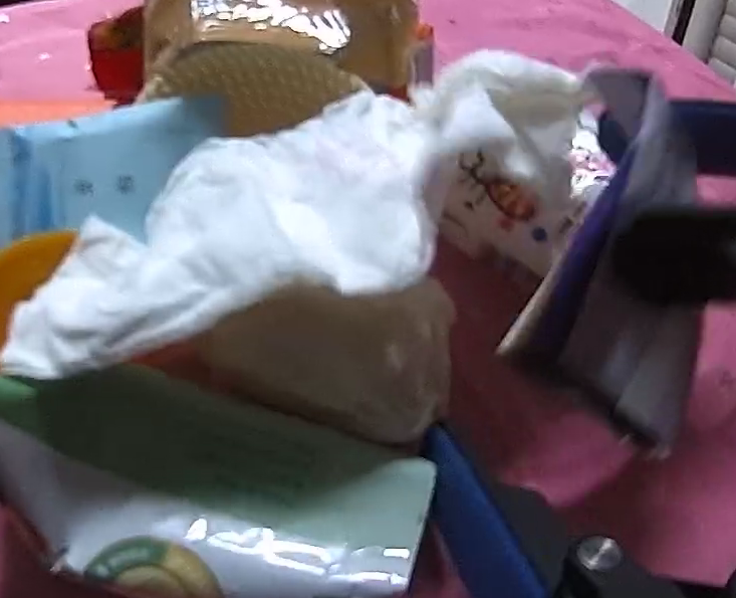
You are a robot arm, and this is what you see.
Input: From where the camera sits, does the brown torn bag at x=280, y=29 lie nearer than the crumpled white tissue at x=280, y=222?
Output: no
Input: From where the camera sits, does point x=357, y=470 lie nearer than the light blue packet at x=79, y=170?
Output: yes
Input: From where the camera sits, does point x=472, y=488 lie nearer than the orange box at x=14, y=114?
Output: yes
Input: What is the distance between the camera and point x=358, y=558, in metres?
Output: about 0.097 metres
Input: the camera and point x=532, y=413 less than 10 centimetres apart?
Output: no
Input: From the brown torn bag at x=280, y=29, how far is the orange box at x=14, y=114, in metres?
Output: about 0.090 metres
